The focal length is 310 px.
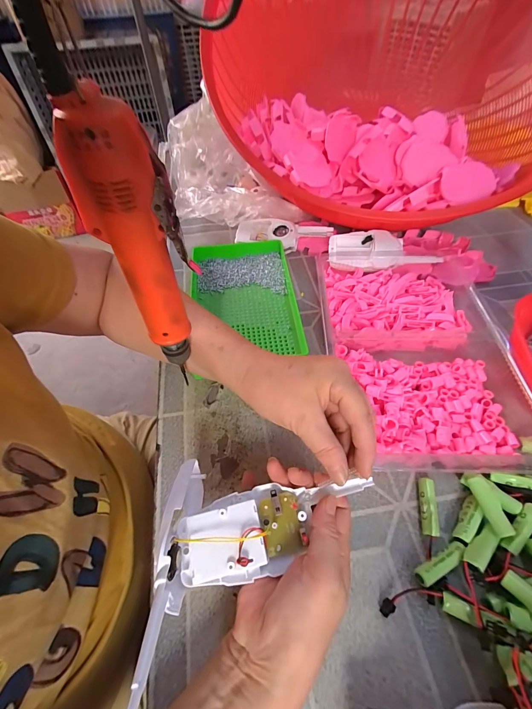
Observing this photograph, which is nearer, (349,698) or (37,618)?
(37,618)

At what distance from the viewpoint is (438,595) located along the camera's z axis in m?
0.257

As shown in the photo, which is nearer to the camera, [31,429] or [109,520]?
[31,429]

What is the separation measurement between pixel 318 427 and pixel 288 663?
147 mm

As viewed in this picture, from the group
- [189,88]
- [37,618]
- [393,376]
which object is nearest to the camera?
[37,618]

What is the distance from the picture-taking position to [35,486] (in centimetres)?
21.8

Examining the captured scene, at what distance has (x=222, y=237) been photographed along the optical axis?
623mm

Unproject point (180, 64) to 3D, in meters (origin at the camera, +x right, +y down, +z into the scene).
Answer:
(-0.578, -1.962, 2.129)

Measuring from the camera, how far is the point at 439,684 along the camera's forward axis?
0.236 metres

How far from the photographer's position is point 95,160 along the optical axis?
0.150 meters

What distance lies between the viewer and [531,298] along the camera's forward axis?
381mm

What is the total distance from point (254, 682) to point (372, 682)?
102 mm

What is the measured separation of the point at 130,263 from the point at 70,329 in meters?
0.199

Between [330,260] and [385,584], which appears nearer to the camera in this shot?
[385,584]

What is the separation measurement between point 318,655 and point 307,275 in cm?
46.5

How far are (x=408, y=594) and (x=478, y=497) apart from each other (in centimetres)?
10.7

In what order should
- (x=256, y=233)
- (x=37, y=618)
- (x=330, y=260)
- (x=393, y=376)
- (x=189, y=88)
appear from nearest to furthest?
(x=37, y=618)
(x=393, y=376)
(x=330, y=260)
(x=256, y=233)
(x=189, y=88)

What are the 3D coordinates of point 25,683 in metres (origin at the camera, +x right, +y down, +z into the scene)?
(-0.147, 0.201, 0.192)

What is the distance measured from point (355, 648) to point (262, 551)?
109mm

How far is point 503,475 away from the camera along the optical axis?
0.309 metres

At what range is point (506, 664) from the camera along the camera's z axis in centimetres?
23.2

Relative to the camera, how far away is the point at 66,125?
14.1 centimetres

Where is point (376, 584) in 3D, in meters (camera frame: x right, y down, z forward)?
(0.095, 0.199, 0.273)
